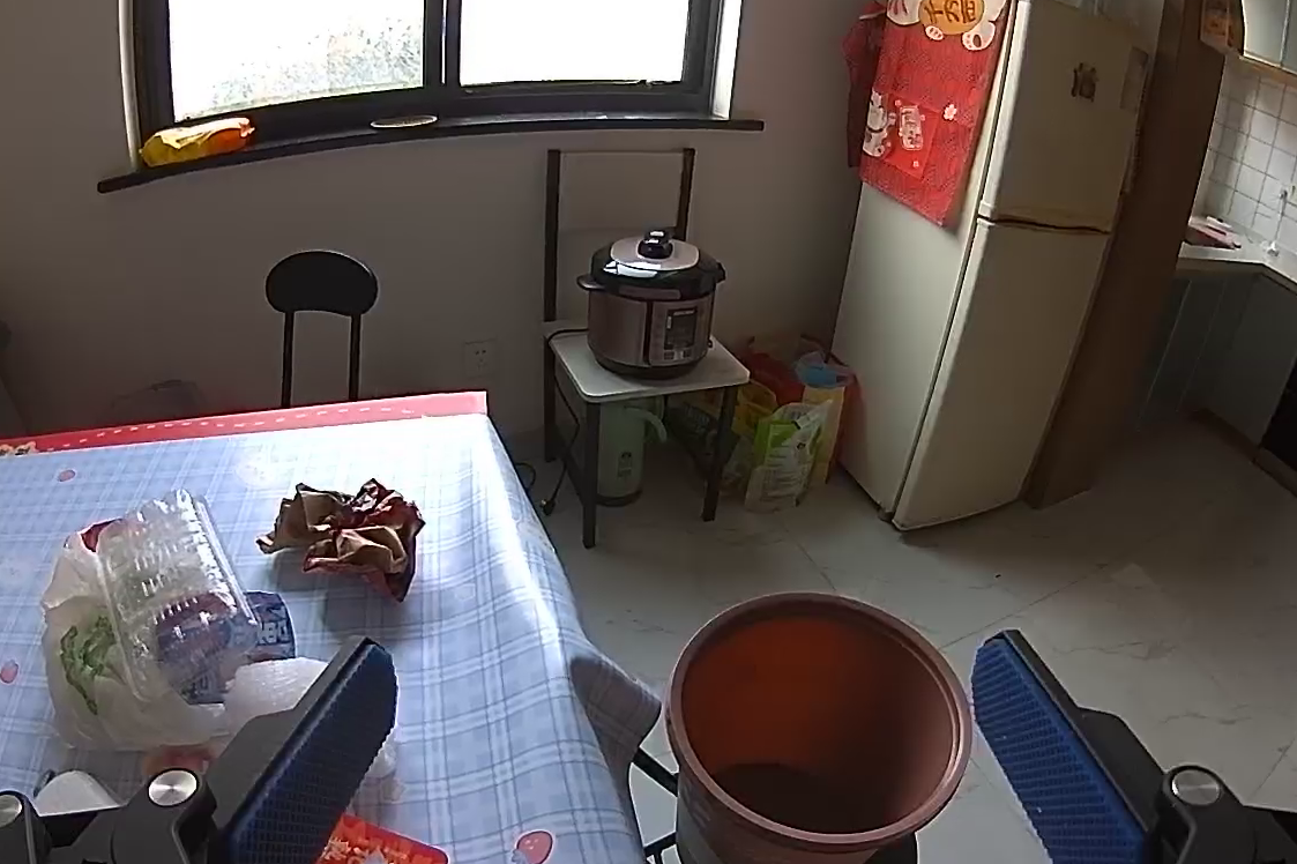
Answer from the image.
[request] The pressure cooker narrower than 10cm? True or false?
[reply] false
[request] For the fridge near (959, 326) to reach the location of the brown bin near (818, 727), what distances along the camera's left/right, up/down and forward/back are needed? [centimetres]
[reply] 47.8 left, 54.7 down and 78.5 back
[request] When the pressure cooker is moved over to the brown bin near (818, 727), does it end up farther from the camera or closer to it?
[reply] closer
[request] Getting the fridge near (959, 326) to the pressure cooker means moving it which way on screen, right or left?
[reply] left
